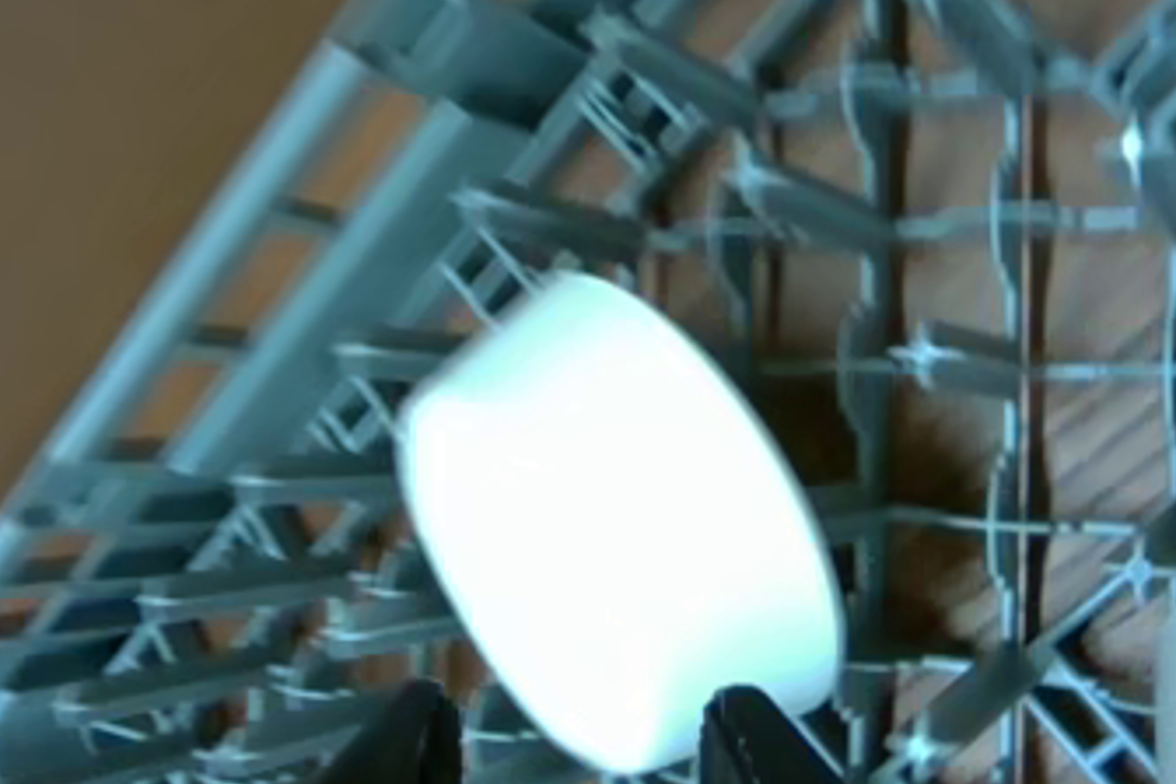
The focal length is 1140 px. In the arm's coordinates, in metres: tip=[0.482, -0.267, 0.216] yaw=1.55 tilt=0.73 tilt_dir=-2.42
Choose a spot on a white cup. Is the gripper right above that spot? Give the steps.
White cup: pixel (603, 491)
Spot straight below the gripper: (1028, 544)
Error right in the picture ≈ -0.073 m
Error up in the picture ≈ 0.013 m
Picture right, in the arm's axes = (cos(yaw), sin(yaw)) = (cos(1.55), sin(1.55)) = (0.021, 1.000)
Picture up, in the arm's axes = (-sin(yaw), cos(yaw)) = (-1.000, 0.021)
Move = error right × picture right + error up × picture up = -0.073 × (0.021, 1.000) + 0.013 × (-1.000, 0.021) = (-0.015, -0.073) m
Goal = tip + move = (0.482, -0.267) + (-0.015, -0.073) = (0.467, -0.340) m
Distance to move = √((-0.015)² + (-0.073)²) = 0.075 m
Lined up (within 0.02 m)? 0.075 ≥ 0.02, so no
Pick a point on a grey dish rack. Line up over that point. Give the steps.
Grey dish rack: pixel (106, 750)
Spot straight below the gripper: (1028, 544)
Error right in the picture ≈ -0.332 m
Error up in the picture ≈ -0.097 m
Picture right, in the arm's axes = (cos(yaw), sin(yaw)) = (cos(1.55), sin(1.55)) = (0.021, 1.000)
Picture up, in the arm's axes = (-sin(yaw), cos(yaw)) = (-1.000, 0.021)
Move = error right × picture right + error up × picture up = -0.332 × (0.021, 1.000) + (-0.097) × (-1.000, 0.021) = (0.090, -0.334) m
Goal = tip + move = (0.482, -0.267) + (0.090, -0.334) = (0.572, -0.601) m
Distance to move = √(0.090² + (-0.334)²) = 0.346 m
Lined up already (within 0.02 m)? 0.346 ≥ 0.02, so no
